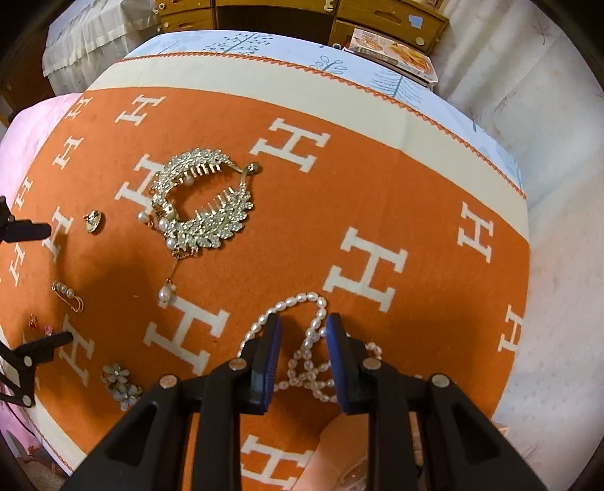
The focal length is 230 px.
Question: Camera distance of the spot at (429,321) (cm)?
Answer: 13.9 centimeters

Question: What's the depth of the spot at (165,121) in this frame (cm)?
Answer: 15.2 centimeters

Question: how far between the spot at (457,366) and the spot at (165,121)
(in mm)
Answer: 319 millimeters

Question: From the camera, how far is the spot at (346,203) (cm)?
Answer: 15.0 centimeters

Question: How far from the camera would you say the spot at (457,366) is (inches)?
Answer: 5.3 inches

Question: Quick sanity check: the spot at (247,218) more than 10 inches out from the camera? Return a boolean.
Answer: False

